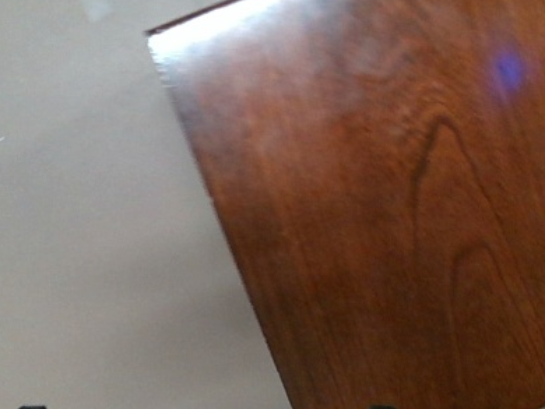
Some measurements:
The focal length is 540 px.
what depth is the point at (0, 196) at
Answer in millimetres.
553

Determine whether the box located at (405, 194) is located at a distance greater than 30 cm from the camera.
Yes

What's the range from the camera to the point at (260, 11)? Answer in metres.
0.335

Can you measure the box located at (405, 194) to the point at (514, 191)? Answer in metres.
0.073

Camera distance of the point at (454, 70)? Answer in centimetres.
35.0

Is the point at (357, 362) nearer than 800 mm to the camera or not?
Yes

